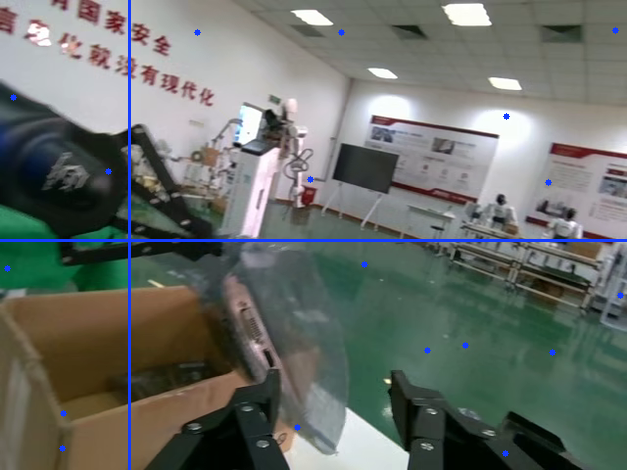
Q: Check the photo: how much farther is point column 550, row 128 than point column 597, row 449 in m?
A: roughly 3.59m
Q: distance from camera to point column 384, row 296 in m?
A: roughly 3.90m
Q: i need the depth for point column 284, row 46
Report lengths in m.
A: roughly 6.69m
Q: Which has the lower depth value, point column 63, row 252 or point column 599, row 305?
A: point column 63, row 252
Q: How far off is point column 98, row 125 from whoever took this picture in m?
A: roughly 5.26m
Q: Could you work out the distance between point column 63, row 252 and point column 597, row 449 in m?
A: roughly 2.84m
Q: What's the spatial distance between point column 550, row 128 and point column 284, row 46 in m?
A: roughly 4.52m
